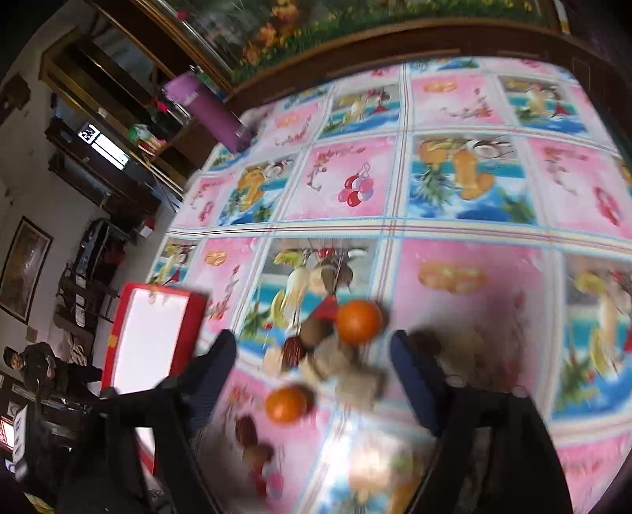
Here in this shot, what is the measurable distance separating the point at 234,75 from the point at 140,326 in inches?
54.71

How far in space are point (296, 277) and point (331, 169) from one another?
5.58 inches

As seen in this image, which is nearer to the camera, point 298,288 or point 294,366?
point 294,366

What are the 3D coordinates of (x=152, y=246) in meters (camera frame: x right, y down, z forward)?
(-1.969, -0.246, 2.502)

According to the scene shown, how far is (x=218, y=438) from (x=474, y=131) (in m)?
0.431

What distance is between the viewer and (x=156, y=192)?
3.241 metres

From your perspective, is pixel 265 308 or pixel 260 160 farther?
pixel 260 160

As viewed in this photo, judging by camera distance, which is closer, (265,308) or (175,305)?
(265,308)

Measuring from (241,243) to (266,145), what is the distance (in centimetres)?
21.9

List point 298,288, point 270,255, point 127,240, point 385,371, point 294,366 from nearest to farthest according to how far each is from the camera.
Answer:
point 385,371 < point 294,366 < point 298,288 < point 270,255 < point 127,240

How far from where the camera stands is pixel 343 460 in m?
0.135

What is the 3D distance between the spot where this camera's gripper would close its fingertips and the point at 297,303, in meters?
0.090

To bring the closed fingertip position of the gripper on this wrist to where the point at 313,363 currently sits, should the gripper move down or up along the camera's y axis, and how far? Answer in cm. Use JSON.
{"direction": "down", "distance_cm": 3.2}

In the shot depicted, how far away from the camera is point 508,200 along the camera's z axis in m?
0.154

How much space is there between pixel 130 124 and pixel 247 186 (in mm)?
1975

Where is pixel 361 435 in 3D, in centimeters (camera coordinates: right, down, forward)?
(3.4, 11.9, 14.0)

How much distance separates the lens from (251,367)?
210mm

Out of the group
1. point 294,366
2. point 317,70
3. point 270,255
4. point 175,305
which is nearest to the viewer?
point 294,366

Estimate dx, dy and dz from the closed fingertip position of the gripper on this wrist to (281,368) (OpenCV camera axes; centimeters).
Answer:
(-2.7, 4.4, 5.2)

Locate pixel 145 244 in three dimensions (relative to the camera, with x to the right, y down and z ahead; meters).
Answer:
(-2.274, -0.304, 2.716)

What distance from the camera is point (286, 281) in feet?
0.773

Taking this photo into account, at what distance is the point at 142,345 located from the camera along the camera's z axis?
312 mm

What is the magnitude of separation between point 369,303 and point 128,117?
2292mm

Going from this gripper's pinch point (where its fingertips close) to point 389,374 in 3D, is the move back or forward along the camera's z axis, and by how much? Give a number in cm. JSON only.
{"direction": "forward", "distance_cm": 2.4}

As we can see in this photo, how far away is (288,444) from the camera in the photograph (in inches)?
6.27

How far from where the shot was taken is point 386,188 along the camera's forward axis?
0.731 ft

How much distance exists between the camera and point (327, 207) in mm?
252
